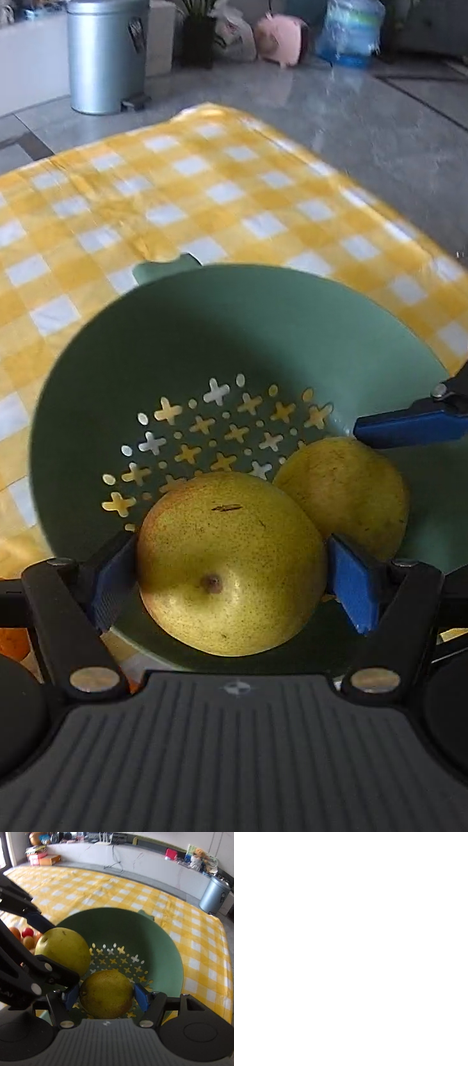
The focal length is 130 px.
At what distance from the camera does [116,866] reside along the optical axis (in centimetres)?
150.9

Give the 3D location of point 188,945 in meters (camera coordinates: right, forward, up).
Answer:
(0.179, 0.304, 0.009)

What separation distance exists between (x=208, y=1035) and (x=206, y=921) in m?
0.451

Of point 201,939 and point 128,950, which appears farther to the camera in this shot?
point 201,939

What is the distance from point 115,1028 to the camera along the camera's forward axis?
0.052 m

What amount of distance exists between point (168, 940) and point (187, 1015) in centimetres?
14.5

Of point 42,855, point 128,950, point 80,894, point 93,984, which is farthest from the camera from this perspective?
point 42,855

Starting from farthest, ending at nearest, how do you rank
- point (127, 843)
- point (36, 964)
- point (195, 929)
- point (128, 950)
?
point (127, 843) > point (195, 929) > point (128, 950) > point (36, 964)

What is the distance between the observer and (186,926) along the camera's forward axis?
0.345 m

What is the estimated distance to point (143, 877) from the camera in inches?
57.29

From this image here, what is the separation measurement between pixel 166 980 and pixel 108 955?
0.403 ft

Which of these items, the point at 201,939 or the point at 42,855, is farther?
the point at 42,855

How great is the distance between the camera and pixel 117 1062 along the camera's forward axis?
0.033 m

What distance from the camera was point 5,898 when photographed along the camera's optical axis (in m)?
0.089

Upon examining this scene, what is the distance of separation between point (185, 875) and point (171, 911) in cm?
129.0

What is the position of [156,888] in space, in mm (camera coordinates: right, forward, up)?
(439, 1325, 663)

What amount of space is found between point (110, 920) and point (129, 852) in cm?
154.7

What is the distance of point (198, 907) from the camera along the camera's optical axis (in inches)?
49.01

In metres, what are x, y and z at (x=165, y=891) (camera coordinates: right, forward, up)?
(0.540, 1.316, 0.632)

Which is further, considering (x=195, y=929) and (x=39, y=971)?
(x=195, y=929)

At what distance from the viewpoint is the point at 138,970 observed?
0.242 meters

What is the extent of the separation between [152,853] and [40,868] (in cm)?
136.7

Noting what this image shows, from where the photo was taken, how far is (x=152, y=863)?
1.314 m
